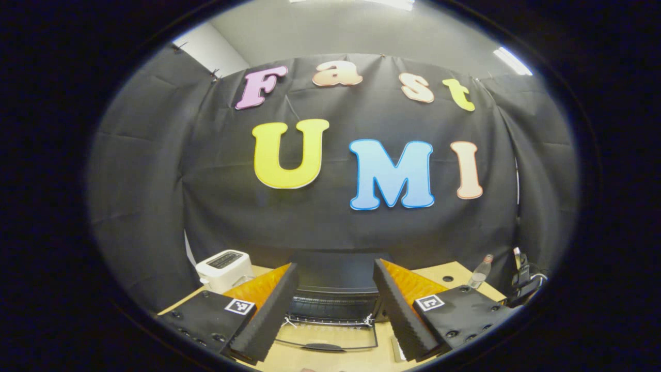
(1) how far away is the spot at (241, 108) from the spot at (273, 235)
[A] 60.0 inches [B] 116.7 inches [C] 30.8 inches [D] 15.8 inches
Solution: [C]
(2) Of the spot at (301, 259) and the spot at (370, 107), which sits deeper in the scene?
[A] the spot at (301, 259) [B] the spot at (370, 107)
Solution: [B]
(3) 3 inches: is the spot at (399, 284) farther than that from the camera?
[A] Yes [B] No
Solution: [A]
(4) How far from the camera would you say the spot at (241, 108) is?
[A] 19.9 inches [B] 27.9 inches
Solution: [B]
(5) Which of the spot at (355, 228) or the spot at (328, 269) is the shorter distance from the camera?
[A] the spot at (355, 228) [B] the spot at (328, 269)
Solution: [B]
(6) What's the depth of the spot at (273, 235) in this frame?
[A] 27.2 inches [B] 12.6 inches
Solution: [A]
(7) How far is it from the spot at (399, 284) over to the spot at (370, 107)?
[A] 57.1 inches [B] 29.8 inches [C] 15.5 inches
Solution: [B]
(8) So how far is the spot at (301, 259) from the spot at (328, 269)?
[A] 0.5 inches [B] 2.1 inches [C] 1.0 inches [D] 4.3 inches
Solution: [D]
